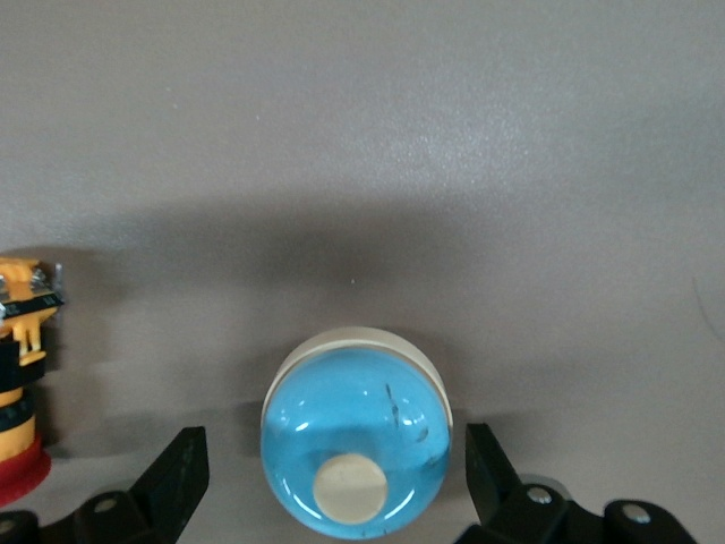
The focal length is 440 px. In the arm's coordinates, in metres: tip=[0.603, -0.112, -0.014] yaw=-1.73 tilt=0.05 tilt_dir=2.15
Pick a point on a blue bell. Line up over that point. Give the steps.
Blue bell: at (357, 442)
Going straight down, the gripper lands at: (336, 433)
Gap right in the image ≈ 0.010 m
Gap up in the image ≈ 0.020 m, after correcting for the viewing angle (in raw pixels, the point is below the landing spot)
Image right, in the arm's axes = (cos(yaw), sin(yaw)) = (cos(-1.73), sin(-1.73)) = (-0.159, -0.987)
Image up, in the arm's axes = (-sin(yaw), cos(yaw)) = (0.987, -0.159)
Move = gap right × image right + gap up × image up = 0.010 × (-0.159, -0.987) + 0.020 × (0.987, -0.159) = (0.018, -0.013) m
New position = tip + move = (0.603, -0.112) + (0.018, -0.013) = (0.621, -0.125) m
Distance to move = √(0.018² + (-0.013)²) = 0.022 m
Lined up already (within 0.02 m)? 0.022 ≥ 0.02, so no
